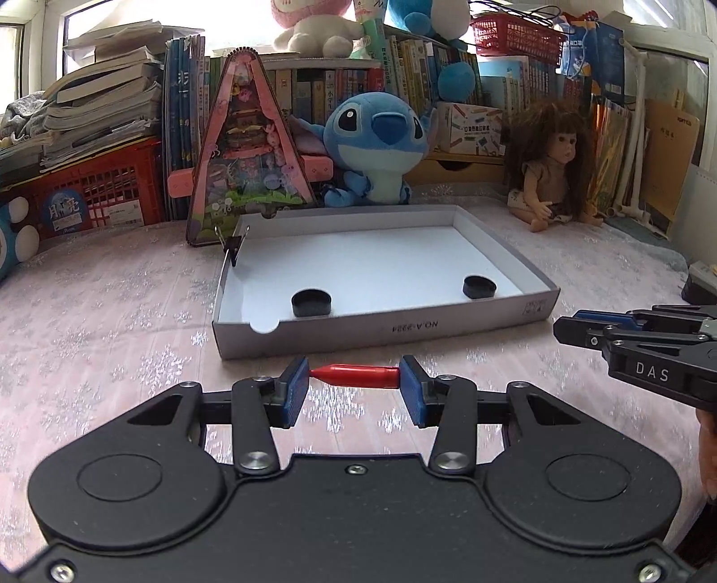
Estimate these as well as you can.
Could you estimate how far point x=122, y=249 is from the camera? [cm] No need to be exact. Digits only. 38
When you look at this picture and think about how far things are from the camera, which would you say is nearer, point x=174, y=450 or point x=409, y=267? point x=174, y=450
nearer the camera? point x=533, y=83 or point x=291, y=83 point x=291, y=83
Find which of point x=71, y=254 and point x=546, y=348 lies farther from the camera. point x=71, y=254
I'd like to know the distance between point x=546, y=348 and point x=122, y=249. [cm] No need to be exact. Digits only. 52
